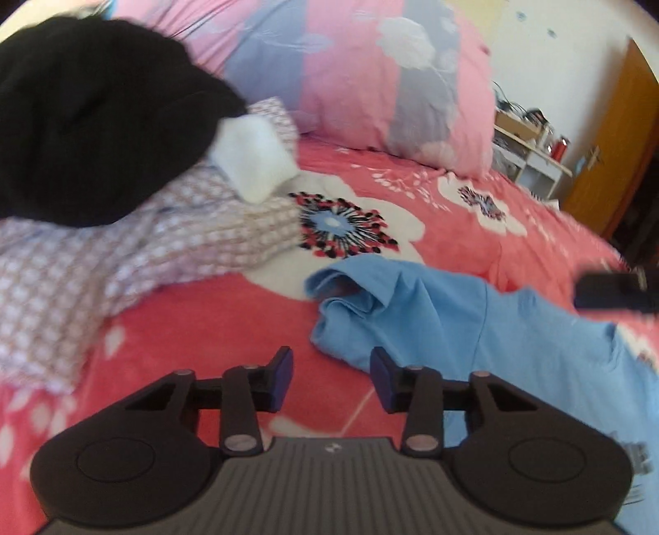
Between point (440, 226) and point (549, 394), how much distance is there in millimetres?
253

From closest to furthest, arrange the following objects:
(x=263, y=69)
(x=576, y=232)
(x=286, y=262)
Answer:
(x=286, y=262), (x=263, y=69), (x=576, y=232)

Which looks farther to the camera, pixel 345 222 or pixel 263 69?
pixel 263 69

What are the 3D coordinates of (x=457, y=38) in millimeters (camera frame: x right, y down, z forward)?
(248, -473, 423)

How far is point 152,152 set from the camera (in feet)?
0.53

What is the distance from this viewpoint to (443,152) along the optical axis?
0.57 meters

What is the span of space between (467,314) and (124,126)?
0.28 metres

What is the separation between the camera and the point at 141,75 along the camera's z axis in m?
0.15

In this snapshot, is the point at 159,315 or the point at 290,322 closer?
the point at 159,315

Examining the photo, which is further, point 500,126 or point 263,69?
point 500,126

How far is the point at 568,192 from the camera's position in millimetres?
1750

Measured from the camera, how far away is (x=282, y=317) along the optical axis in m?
0.20

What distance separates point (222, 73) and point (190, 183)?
0.990 feet

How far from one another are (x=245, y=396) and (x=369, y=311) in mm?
132

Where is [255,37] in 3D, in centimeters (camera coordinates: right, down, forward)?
(-10.9, -35.5, 33.6)

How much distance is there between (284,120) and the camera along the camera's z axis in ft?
1.02

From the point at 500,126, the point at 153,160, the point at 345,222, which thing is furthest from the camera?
the point at 500,126

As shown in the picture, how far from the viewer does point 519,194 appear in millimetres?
795

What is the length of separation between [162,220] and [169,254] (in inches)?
1.33

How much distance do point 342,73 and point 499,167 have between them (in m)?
1.72

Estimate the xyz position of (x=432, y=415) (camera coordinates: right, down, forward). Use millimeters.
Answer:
(26, 34, 71)

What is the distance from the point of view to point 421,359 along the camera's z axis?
0.617ft

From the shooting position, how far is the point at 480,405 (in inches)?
2.89
